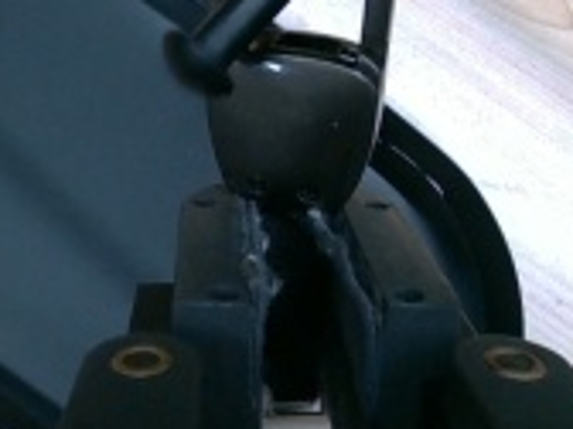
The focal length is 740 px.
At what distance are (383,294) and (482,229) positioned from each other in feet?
0.605

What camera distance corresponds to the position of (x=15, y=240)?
0.250 meters

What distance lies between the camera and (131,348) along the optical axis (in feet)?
0.245

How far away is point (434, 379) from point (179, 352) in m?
0.027

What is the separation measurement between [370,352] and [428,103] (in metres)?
0.208

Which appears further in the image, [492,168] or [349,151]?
[492,168]

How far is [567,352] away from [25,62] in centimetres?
21.9

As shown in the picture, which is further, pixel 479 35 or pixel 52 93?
pixel 479 35

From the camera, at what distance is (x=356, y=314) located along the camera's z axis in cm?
8.3

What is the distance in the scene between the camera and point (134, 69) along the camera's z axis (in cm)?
25.7

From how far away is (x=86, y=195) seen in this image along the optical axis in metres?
0.253

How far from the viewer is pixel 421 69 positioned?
0.903 feet

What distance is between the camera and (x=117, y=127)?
25.5 centimetres

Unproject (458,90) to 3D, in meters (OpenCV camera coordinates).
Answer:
(0.062, -0.045, 0.277)

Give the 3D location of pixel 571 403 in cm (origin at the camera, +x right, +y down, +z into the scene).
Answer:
(2.6, 1.7, 6.9)

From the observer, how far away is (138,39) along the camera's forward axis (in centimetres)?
25.7

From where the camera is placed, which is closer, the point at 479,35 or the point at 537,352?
the point at 537,352

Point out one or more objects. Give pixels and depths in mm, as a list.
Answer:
- dark key fob (295, 127): 91 mm
